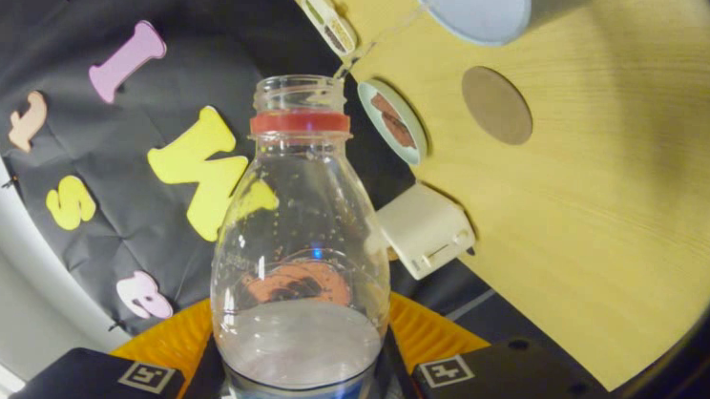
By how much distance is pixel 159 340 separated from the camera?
8.4cm

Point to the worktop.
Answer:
(593, 233)

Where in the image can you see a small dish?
[392, 119]

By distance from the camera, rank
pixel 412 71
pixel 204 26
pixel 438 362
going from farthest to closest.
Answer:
pixel 204 26 > pixel 412 71 > pixel 438 362

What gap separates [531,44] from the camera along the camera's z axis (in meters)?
0.207

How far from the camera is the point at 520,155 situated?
0.356 meters

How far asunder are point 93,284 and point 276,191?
1367 mm

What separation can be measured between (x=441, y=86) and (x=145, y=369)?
468mm

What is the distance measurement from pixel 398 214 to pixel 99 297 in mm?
1240

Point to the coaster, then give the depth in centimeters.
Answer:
(496, 105), 32.9 centimeters

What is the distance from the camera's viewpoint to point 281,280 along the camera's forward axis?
8.3 centimetres

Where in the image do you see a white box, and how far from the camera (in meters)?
(427,229), 0.573 meters

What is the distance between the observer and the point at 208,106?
0.717m

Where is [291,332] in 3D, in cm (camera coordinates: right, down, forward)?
(-1.7, 4.5, 8.3)

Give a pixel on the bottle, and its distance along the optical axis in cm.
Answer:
(299, 271), 8.3 cm

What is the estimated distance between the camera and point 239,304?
0.085 m

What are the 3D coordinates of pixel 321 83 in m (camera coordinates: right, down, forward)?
(-0.009, -0.040, 0.089)

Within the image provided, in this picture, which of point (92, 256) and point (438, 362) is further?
point (92, 256)

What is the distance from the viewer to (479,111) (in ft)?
1.225

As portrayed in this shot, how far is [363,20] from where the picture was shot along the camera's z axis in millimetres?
447

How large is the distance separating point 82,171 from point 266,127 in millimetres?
1093

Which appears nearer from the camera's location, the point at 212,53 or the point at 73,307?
the point at 212,53
